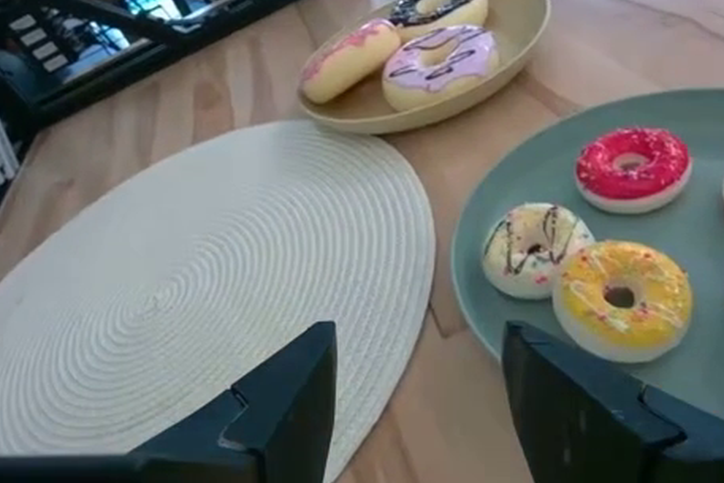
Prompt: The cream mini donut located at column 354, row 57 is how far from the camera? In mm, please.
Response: Approx. 353 millimetres.

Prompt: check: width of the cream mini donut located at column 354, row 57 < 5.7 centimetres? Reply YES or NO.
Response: YES.

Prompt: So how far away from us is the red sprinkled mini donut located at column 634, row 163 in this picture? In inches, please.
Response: Approx. 9.2 inches.

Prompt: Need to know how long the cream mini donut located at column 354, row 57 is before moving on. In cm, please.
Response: Approx. 8.0 centimetres.

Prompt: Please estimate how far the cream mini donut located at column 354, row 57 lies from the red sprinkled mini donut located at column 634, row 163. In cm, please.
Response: Approx. 20.4 centimetres.

